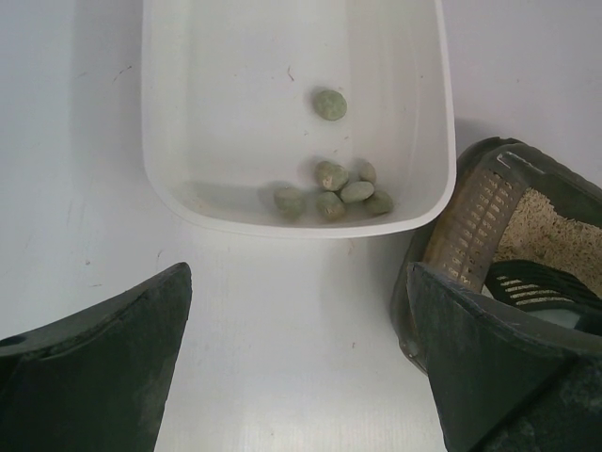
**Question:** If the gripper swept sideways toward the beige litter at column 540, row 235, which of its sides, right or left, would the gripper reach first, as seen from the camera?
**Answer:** left

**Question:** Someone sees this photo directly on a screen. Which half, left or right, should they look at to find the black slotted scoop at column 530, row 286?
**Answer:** right

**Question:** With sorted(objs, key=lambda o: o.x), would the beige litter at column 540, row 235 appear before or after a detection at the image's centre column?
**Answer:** after

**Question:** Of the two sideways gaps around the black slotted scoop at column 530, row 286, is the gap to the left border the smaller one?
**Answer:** no

